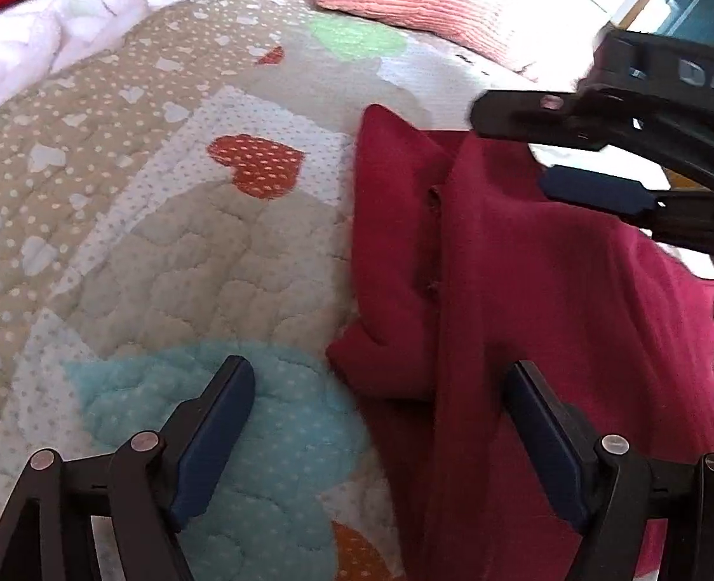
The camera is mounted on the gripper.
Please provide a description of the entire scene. A dark red piece of fabric, possibly a garment, lies folded on a quilted cover patterned with hearts, dots and patches of beige, white and light blue. Black gripper fingers with dark blue pads extend into view from the lower edge and the upper right. A pink textured item, resembling a cushion, is visible in the background.
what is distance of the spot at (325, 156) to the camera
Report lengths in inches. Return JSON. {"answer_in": 7.2}
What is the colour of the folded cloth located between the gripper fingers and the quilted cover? The folded cloth is dark red.
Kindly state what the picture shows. The picture shows black gripper fingers near a dark red folded cloth that rests on a patterned quilt.
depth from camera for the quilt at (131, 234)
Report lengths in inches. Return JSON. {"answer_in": 4.8}
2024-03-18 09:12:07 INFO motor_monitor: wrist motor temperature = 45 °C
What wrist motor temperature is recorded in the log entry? The recorded wrist motor temperature is 45 °C.
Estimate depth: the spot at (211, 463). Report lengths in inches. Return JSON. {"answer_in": 3.2}
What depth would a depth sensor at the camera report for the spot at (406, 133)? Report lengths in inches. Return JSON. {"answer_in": 7.4}
